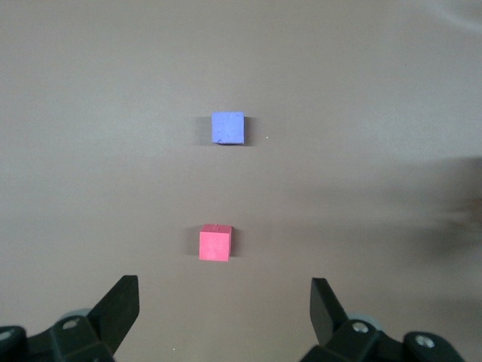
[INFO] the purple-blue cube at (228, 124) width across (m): 0.060
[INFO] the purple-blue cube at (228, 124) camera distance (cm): 56.6
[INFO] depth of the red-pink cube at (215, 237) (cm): 58.8
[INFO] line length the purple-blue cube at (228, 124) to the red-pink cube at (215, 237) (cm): 22.6
